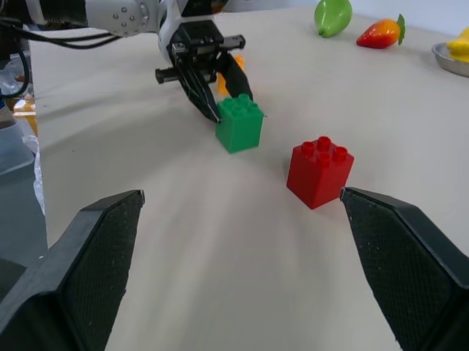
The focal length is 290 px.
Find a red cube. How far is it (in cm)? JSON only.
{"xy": [319, 171], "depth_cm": 19.6}
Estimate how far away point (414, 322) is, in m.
0.065
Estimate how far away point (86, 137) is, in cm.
29.7
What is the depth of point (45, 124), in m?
0.315
